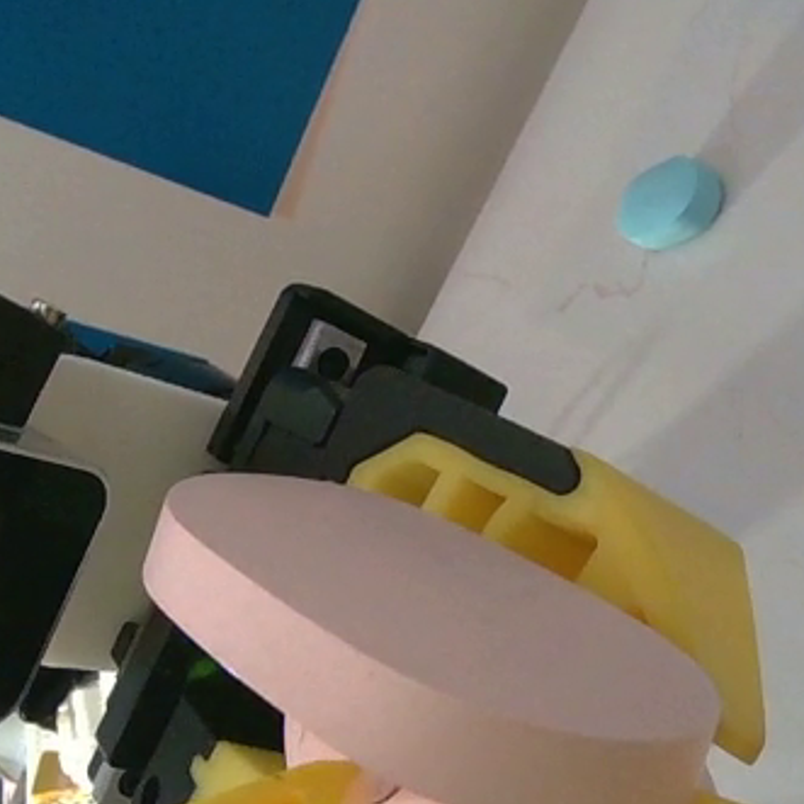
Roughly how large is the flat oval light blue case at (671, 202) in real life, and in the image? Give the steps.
Real size ≈ 5.7 cm
Opposite edges: (623, 232), (719, 174)
Size in the image = √((719 - 623)² + (232 - 174)²) = 112 px
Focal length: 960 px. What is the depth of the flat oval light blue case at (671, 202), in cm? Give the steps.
Depth = focal length × real size / size in the image = 960 × 5.7 / 112 = 48.9 cm
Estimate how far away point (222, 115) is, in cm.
65.4
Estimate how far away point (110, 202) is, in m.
0.658
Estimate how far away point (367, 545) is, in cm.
9.2
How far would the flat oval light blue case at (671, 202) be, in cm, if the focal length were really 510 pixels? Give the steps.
Depth = focal length × real size / size in the image = 510 × 5.7 / 112 = 26.0 cm
